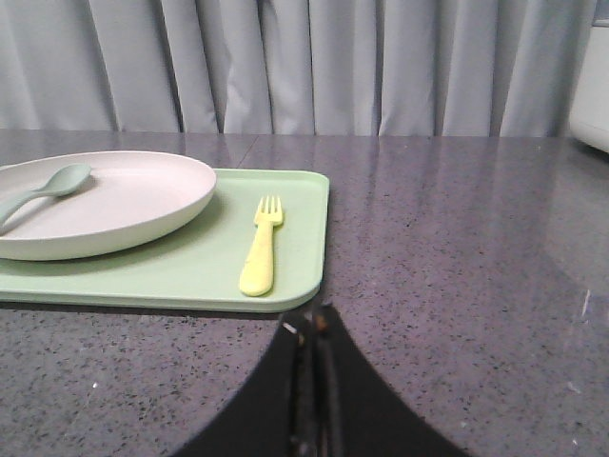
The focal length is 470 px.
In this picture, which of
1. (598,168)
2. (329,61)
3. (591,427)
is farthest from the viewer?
(329,61)

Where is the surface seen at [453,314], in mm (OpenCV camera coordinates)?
(95, 61, 293)

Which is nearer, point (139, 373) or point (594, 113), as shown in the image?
point (139, 373)

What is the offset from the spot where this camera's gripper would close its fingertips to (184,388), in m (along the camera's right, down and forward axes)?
(-0.062, 0.054, 0.119)

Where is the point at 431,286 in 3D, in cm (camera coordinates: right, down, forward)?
(9.0, 4.7, 32.4)

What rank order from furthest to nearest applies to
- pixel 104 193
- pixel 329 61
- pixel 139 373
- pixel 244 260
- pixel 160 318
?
pixel 329 61 → pixel 104 193 → pixel 244 260 → pixel 160 318 → pixel 139 373

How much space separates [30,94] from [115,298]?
617mm

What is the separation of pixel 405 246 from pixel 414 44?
412 mm

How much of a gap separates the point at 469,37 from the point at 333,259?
47.4 centimetres

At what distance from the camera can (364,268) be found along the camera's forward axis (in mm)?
347

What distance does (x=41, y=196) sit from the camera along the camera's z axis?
1.439 feet

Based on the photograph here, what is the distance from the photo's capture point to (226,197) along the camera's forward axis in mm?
479

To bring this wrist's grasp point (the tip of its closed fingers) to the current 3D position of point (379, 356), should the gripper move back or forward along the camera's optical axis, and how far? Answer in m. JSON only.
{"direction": "forward", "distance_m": 0.140}

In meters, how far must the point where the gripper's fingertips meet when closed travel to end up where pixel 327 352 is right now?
0.027

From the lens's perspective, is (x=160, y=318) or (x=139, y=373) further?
(x=160, y=318)

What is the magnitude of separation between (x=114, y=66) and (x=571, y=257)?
26.38 inches

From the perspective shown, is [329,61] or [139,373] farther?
[329,61]

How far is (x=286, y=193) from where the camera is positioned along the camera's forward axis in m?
0.487

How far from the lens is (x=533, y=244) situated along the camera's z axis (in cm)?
38.2

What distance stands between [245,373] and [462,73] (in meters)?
0.597

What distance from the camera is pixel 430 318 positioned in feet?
0.948

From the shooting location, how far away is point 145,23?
70.3cm

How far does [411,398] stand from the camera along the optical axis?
0.752 feet

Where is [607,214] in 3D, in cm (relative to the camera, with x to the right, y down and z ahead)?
(28.3, -0.3, 43.8)

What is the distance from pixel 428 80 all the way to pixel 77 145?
20.50 inches

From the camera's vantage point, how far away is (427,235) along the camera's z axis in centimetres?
39.8

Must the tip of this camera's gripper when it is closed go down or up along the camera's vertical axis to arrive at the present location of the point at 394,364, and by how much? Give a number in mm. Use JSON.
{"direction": "down", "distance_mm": 46}
